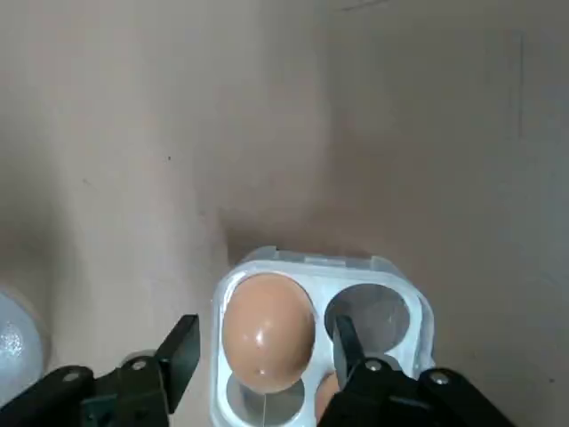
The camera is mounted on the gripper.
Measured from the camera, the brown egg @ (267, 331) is 13 cm away.
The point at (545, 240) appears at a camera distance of 18 cm.
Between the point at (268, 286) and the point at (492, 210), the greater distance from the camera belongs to the point at (492, 210).
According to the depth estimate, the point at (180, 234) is 19 cm from the camera.
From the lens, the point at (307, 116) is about 18 cm away.
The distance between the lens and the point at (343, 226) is 18 cm.
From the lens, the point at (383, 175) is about 18 cm away.
